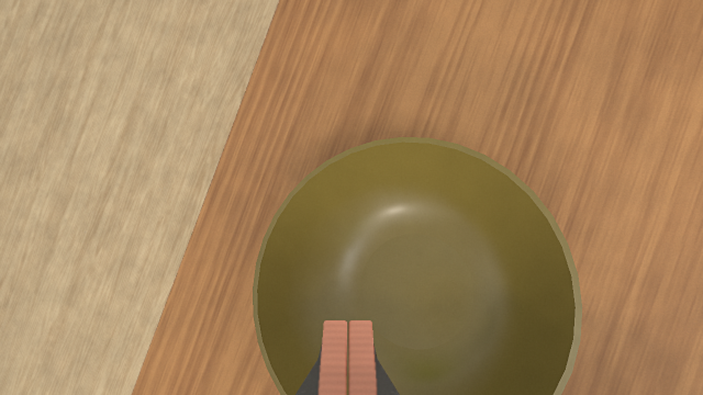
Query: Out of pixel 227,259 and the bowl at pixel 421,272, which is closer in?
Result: bowl at pixel 421,272
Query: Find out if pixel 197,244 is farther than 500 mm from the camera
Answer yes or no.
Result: No
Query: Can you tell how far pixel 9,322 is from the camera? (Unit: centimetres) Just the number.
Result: 124.2
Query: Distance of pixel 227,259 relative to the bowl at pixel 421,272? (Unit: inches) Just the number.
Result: 5.6
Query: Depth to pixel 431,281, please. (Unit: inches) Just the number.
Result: 11.0
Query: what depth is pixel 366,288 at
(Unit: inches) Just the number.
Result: 11.4
